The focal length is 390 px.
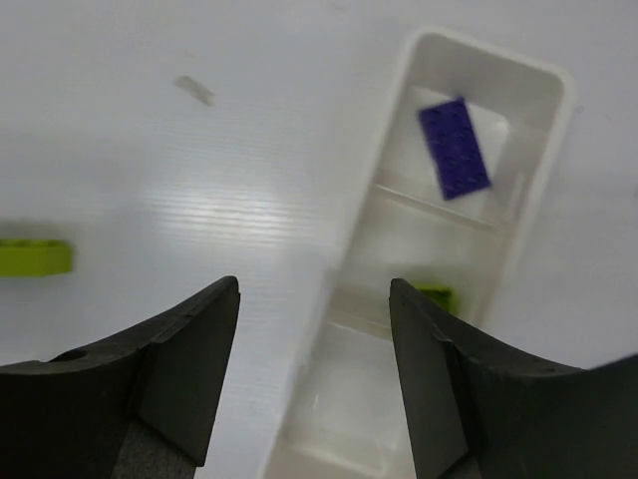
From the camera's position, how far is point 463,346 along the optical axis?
82 millimetres

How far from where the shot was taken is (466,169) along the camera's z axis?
0.261 m

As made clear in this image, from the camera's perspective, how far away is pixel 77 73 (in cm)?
27.7

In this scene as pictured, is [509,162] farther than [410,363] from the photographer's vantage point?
Yes

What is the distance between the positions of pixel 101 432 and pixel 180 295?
227 millimetres

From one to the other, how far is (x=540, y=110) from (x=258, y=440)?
0.944 ft

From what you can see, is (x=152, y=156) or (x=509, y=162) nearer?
(x=509, y=162)

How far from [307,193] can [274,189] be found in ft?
0.077

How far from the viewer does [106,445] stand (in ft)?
0.214

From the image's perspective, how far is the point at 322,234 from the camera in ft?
0.907

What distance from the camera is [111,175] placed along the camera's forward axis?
27.8cm

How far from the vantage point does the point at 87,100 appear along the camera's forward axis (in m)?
0.277

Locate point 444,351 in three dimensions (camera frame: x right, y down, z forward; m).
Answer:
(0.024, 0.024, 0.080)

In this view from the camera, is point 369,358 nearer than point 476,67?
No

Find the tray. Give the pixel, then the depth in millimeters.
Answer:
[488,51], 214 millimeters

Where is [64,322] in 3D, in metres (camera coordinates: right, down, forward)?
(-0.191, 0.062, 0.280)

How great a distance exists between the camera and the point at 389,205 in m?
0.275

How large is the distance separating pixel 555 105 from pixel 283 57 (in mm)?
177

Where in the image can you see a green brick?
[434,295]
